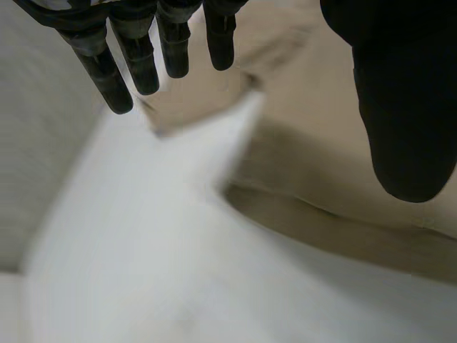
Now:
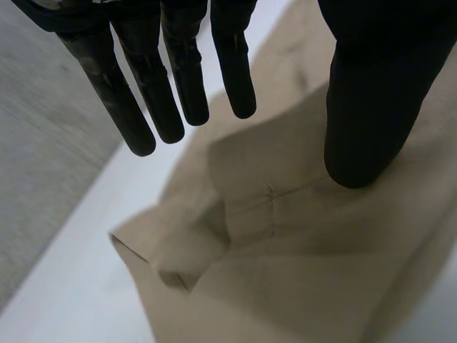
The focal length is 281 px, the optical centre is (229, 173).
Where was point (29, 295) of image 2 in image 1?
[91, 149]
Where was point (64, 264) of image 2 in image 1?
[109, 132]
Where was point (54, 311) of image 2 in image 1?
[108, 155]
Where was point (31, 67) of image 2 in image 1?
out of view
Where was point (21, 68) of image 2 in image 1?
out of view
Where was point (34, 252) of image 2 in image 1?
[89, 125]
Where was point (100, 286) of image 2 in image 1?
[131, 142]
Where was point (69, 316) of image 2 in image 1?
[116, 156]
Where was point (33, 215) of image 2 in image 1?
[85, 101]
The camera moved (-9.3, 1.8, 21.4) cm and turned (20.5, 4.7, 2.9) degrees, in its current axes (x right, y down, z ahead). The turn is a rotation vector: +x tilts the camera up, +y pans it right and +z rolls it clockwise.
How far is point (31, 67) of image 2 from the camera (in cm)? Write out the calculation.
Same point in image 1: out of view, so can't triangulate
Estimated depth: about 45.0 cm
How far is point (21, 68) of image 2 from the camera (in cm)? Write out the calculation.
Same point in image 1: out of view, so can't triangulate
Estimated depth: about 44.1 cm
